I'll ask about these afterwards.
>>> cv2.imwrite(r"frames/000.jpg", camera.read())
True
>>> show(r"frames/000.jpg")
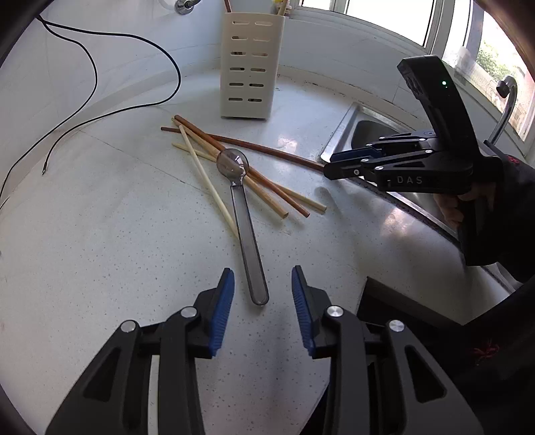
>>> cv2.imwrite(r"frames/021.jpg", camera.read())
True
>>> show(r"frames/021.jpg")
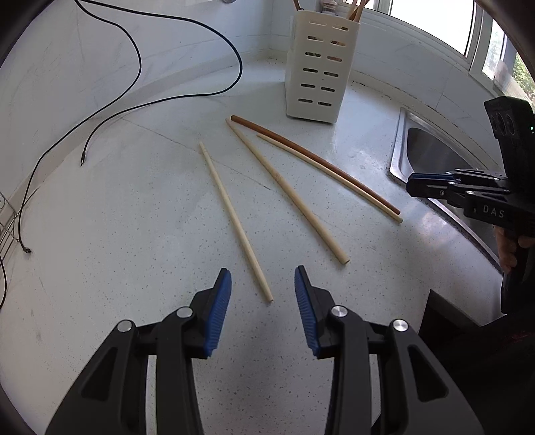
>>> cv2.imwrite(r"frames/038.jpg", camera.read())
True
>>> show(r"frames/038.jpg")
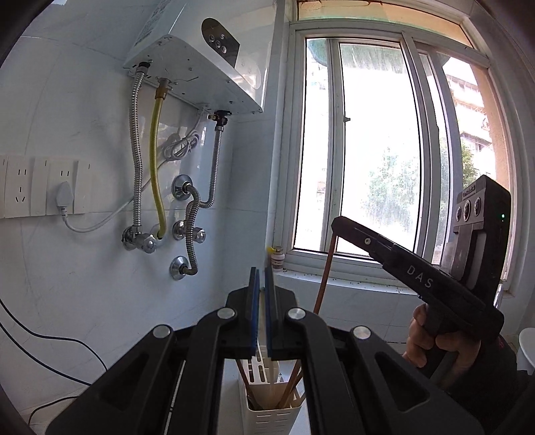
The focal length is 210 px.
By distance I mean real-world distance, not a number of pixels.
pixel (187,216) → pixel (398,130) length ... 0.721 m.
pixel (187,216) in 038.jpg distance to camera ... 0.436 m.
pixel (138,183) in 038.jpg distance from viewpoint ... 0.328 m.
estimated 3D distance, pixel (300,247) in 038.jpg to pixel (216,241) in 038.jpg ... 0.289 m.
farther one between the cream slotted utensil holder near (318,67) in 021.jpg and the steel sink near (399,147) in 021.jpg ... The steel sink.
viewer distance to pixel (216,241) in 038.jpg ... 0.648 m.
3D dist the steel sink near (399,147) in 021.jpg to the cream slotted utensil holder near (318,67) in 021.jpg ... 0.175 m.
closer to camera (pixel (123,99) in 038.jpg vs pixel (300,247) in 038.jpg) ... Pixel (123,99) in 038.jpg.
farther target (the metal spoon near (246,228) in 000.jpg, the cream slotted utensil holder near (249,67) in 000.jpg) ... The cream slotted utensil holder.
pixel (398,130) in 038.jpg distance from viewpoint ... 0.553 m.
